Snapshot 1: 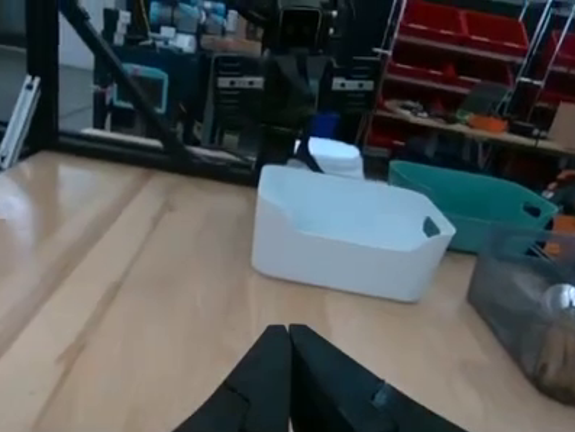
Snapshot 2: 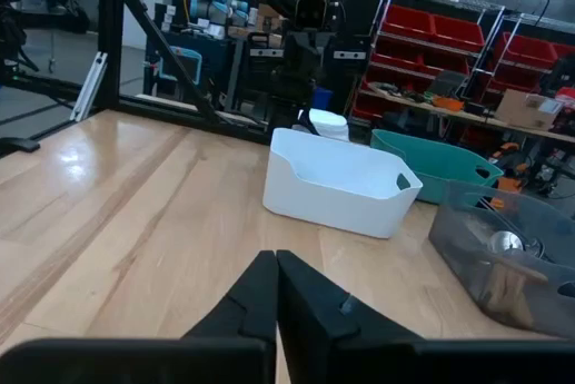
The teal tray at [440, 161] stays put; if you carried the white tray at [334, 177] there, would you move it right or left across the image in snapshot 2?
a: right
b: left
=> a
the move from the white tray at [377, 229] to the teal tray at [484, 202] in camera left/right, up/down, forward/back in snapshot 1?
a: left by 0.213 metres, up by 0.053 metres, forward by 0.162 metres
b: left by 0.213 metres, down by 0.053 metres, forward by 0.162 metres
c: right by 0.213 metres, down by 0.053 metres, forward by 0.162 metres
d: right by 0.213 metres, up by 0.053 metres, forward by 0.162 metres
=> d
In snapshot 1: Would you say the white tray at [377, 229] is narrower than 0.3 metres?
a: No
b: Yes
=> b
